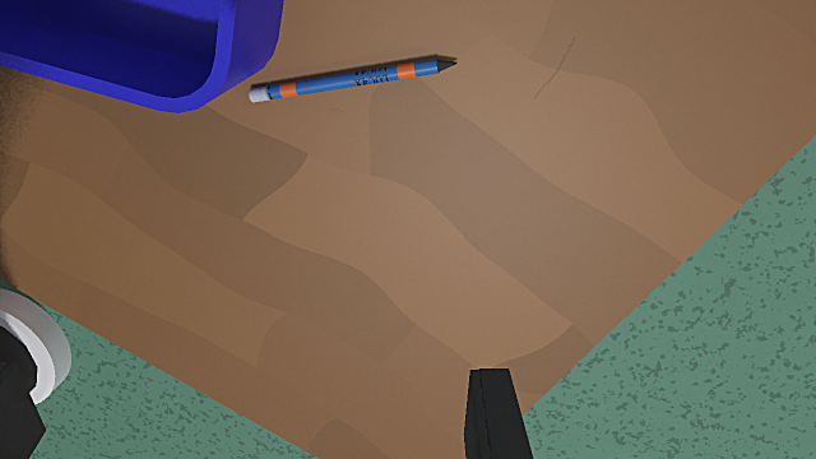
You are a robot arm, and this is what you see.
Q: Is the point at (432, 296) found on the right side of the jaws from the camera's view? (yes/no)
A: yes
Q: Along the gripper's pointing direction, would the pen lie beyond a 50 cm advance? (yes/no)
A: no
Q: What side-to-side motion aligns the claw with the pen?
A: right 0.3 cm
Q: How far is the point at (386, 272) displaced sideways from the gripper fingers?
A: right 2.0 cm
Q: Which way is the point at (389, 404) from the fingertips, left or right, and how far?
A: right 2.0 cm
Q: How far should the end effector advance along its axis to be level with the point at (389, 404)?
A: 19.7 cm
